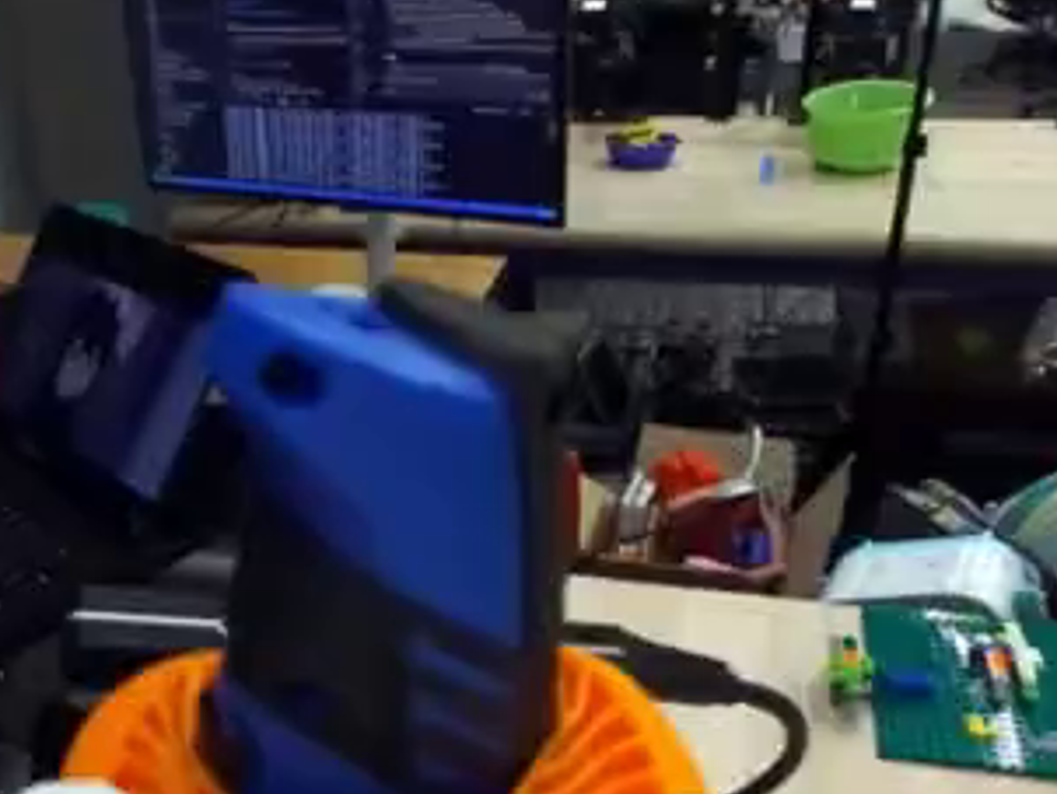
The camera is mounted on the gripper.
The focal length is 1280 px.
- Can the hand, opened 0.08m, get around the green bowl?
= No
